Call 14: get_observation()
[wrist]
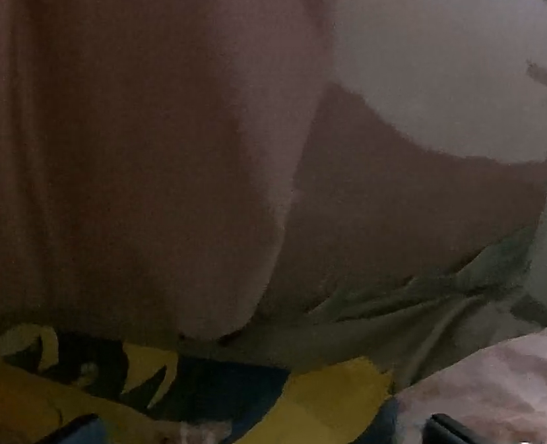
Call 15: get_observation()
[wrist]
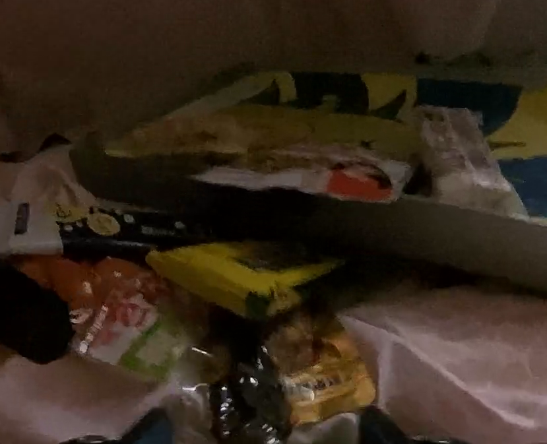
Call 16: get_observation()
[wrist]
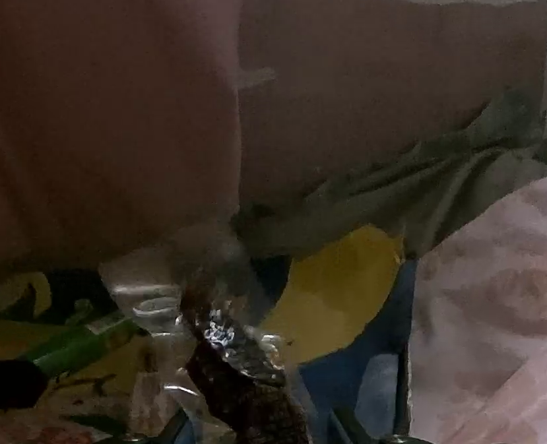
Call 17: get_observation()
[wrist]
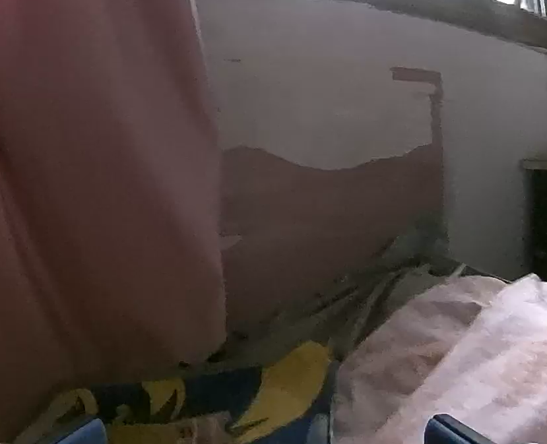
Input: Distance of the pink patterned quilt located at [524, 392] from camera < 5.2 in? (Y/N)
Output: N
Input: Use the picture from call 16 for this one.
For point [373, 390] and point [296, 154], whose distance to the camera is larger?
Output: Point [296, 154], I'd say.
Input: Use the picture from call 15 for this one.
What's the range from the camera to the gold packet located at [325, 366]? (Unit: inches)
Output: Maybe 7.1 in.
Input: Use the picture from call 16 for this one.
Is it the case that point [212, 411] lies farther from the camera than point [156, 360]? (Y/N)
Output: N
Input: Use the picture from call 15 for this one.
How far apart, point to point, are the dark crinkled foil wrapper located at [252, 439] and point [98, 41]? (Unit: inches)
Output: It's about 16.5 in.
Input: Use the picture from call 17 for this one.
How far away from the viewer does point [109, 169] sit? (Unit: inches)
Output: Maybe 17.6 in.
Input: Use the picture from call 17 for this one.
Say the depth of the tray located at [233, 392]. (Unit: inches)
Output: About 20.1 in from the camera.
